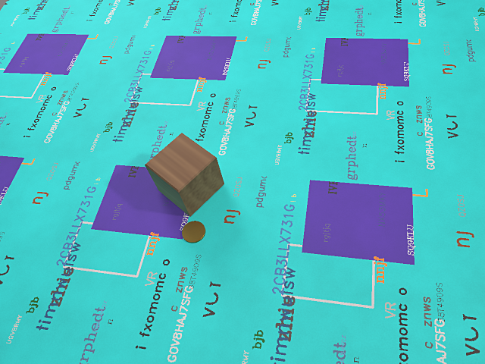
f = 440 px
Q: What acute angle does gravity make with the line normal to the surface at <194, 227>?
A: 0 degrees
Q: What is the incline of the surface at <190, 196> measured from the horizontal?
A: 90 degrees
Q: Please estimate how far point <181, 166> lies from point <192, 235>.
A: 2 in
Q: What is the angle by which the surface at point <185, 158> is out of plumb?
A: 90 degrees
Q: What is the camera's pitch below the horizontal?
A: 57 degrees
